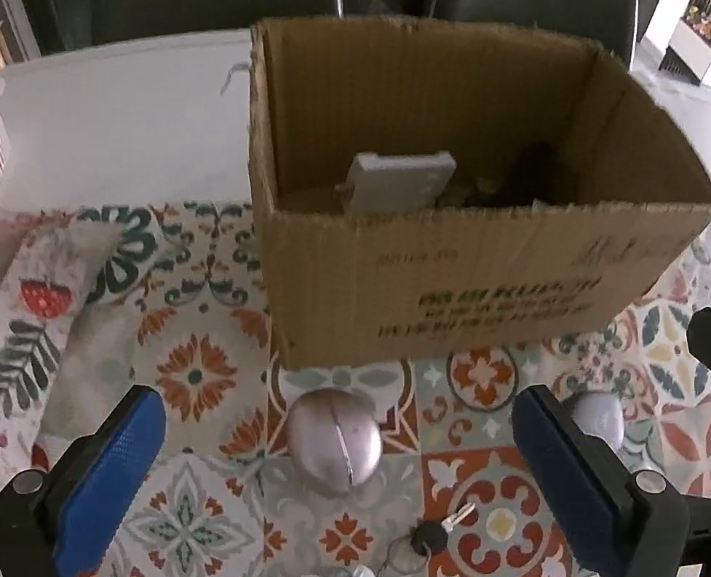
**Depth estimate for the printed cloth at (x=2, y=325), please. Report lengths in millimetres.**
209 millimetres

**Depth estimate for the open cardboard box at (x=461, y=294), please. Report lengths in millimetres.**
204 millimetres

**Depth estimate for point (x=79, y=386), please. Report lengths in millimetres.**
255 millimetres

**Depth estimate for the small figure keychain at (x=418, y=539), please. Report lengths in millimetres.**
223 millimetres

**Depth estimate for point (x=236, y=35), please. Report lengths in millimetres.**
477 millimetres

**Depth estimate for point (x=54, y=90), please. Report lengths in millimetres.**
415 millimetres

